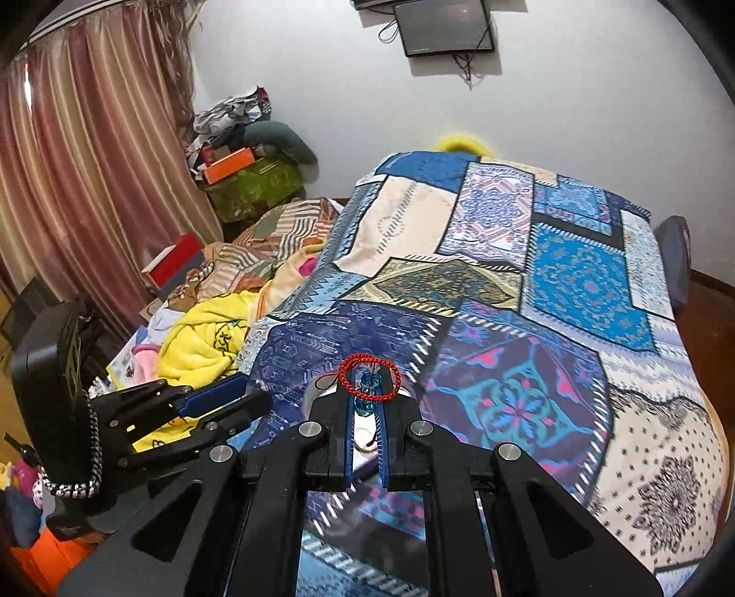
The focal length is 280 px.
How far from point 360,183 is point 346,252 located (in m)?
0.223

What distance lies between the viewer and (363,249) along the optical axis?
20.32 inches

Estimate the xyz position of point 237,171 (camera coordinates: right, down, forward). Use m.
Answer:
(-0.647, -0.706, 1.307)

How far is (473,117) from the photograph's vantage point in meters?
1.004

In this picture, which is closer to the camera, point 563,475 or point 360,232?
point 563,475

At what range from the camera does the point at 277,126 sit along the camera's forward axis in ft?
4.276

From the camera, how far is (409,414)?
0.286 feet

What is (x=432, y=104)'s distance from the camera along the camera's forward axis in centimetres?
104.8

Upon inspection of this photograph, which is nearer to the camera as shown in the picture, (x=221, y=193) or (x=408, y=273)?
(x=408, y=273)

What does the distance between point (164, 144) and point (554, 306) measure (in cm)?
203.5

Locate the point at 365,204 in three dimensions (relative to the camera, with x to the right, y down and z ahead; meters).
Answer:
(0.015, -0.213, 0.586)

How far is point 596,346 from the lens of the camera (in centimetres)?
27.1

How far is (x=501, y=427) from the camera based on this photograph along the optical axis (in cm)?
20.4

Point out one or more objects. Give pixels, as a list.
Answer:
- red cord bracelet (370,377)

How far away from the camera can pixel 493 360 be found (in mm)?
248

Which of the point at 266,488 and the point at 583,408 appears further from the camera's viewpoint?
the point at 583,408

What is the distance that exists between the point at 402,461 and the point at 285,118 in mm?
1844

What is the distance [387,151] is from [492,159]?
2.903 feet
